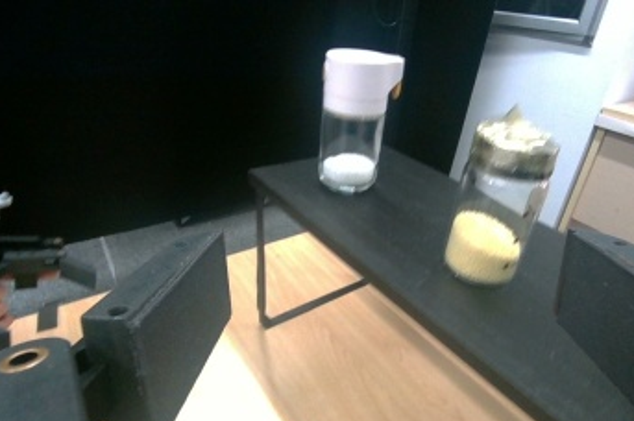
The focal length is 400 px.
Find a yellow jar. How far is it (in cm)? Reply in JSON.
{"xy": [498, 207], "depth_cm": 26.8}
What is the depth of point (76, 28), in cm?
109.0
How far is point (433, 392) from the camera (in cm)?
51.2
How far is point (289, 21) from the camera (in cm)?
141.9
